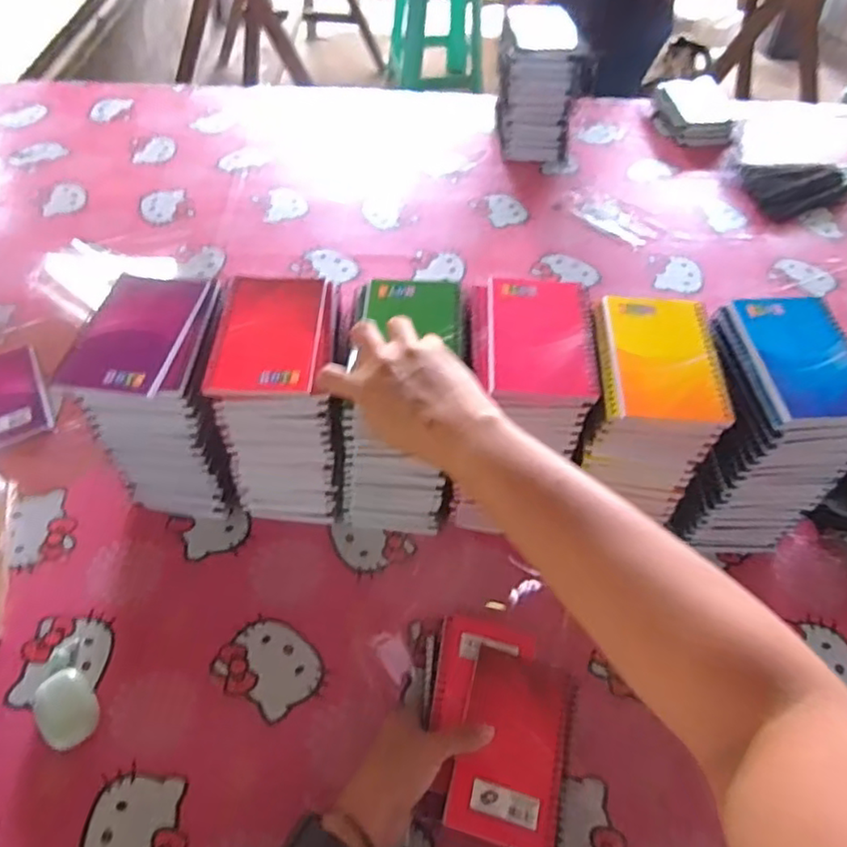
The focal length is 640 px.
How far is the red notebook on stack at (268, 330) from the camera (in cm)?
53.0
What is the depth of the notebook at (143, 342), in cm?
52.8
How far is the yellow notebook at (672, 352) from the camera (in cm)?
51.6
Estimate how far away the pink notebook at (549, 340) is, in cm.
52.5
